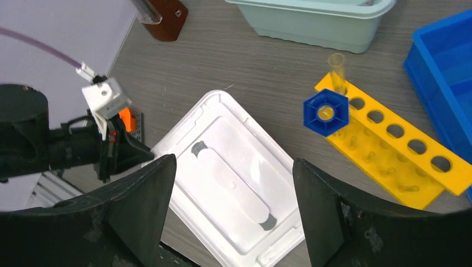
Input: If the camera rolled a full turn around its lens axis, which side of the image would the yellow plastic holed rack located at (403, 178) be on, left or right?
[A] left
[B] right
Output: [B]
Input: If the image were mirrored left to right before planning, on which side, right or left, would the blue tray located at (448, 99) appear?
[A] right
[B] left
Output: [B]
